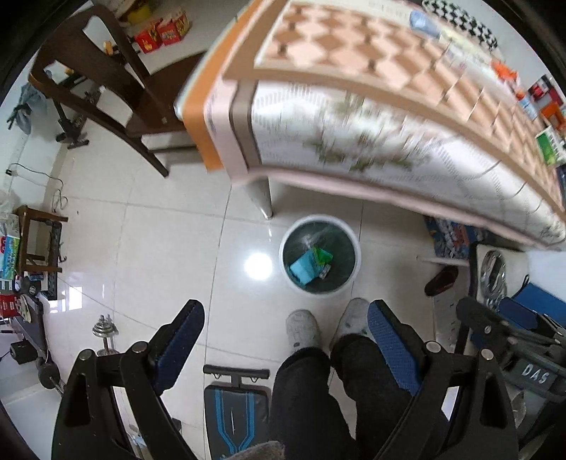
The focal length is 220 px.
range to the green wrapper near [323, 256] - 84.4 cm
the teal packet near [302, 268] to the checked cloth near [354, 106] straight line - 58.4 cm
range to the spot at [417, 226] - 93.3 cm
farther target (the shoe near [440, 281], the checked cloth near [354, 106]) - the shoe
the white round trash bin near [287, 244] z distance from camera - 68.9 cm
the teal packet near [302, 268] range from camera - 72.5 cm
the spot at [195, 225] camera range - 93.9 cm
